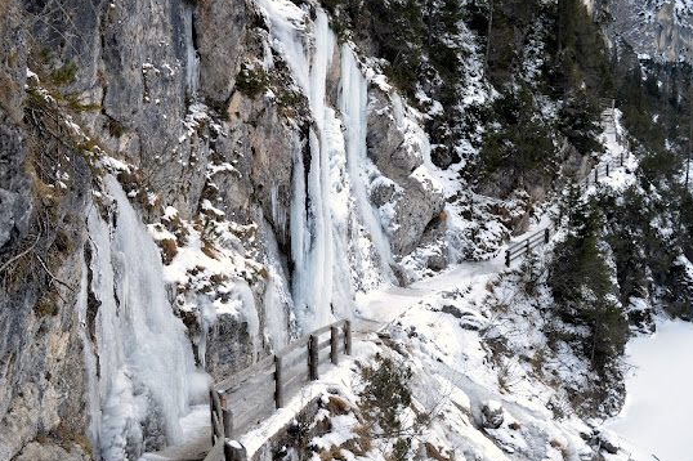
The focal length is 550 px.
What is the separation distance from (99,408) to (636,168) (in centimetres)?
3536

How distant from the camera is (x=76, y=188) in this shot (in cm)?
506

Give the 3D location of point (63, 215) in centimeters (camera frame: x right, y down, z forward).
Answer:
(-240, -12, 475)

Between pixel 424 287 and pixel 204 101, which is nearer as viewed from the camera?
pixel 204 101

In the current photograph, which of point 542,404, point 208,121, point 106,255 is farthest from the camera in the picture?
point 542,404

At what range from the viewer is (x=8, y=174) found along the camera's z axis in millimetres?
3590

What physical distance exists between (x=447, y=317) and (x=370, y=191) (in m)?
5.41

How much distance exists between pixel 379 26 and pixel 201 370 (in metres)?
19.2

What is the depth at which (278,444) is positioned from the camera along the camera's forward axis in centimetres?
671

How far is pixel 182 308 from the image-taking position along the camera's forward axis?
26.7 ft

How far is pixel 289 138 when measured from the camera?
1222 cm

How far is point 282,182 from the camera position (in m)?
12.1

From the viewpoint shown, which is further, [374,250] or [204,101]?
[374,250]

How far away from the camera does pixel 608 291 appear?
19918 mm

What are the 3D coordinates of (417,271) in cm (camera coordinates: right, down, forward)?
(252, 143, 1910)

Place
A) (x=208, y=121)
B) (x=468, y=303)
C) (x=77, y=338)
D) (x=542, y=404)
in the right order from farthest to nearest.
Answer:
(x=468, y=303) → (x=542, y=404) → (x=208, y=121) → (x=77, y=338)

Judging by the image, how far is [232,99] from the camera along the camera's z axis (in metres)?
11.2

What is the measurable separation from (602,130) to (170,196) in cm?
2682

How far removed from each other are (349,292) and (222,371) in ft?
20.4

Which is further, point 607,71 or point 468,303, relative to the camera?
point 607,71

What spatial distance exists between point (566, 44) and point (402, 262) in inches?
818

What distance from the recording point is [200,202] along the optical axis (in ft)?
33.4

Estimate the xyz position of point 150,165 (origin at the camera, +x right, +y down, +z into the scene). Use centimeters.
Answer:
(-311, -103, 882)
